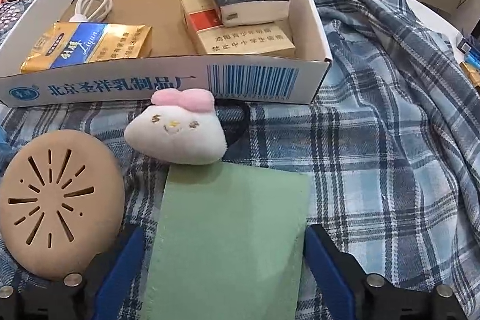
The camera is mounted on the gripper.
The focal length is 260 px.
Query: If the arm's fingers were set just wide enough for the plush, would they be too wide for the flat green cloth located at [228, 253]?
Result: No.
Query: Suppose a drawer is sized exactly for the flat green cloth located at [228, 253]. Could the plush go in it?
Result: Yes.
